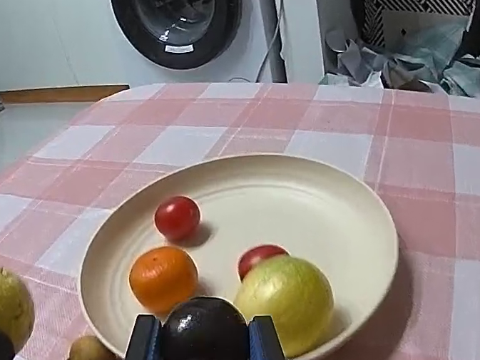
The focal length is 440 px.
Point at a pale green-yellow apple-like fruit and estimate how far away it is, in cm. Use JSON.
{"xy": [286, 306], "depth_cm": 19.1}
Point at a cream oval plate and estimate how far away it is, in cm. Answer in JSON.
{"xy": [332, 188], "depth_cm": 29.4}
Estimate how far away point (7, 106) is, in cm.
224.4
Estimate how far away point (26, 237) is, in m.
0.360
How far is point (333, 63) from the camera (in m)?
1.214
